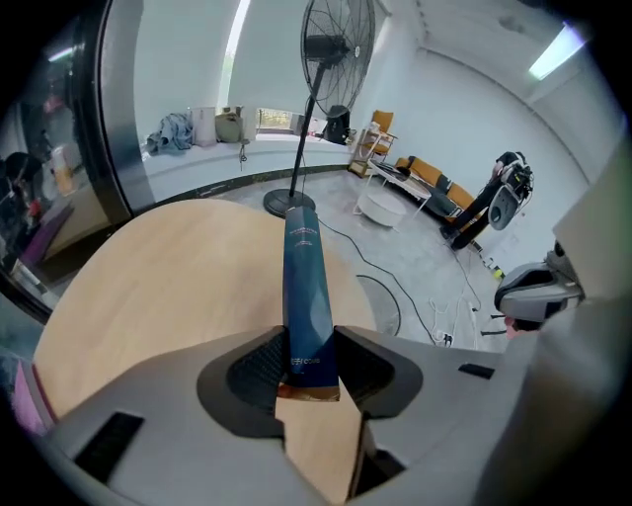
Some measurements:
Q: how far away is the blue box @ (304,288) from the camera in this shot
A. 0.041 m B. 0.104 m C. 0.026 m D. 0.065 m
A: B
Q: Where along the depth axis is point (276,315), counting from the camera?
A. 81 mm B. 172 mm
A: B
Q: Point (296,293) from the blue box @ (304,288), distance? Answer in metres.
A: 0.007 m
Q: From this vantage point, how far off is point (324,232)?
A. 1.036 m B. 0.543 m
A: A
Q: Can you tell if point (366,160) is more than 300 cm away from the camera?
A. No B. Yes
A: A
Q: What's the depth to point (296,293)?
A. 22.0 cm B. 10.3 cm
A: B
